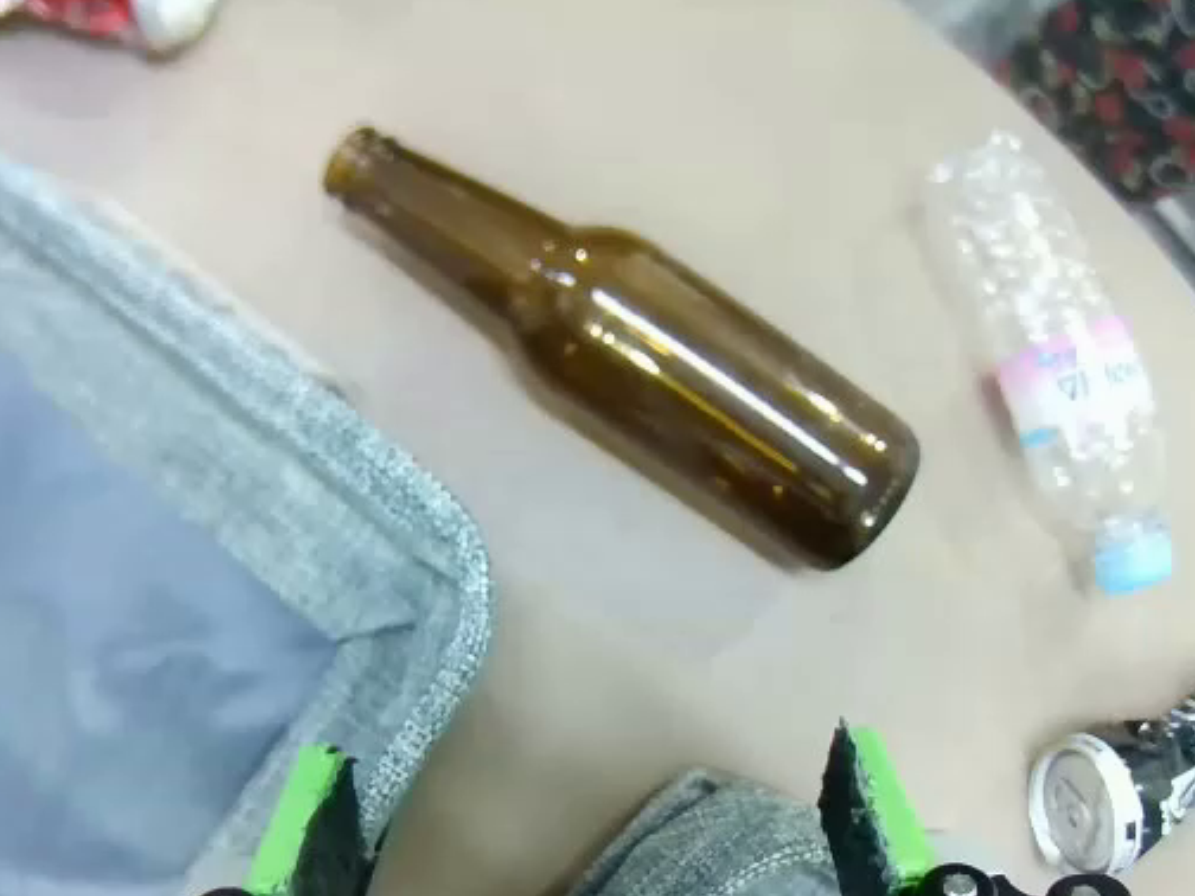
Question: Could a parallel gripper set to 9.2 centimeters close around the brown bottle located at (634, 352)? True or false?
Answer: True

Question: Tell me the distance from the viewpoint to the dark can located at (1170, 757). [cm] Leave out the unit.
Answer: 24.7

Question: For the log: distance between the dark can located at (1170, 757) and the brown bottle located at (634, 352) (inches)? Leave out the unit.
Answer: 9.1

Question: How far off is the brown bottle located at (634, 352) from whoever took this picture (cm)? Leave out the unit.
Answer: 23.0

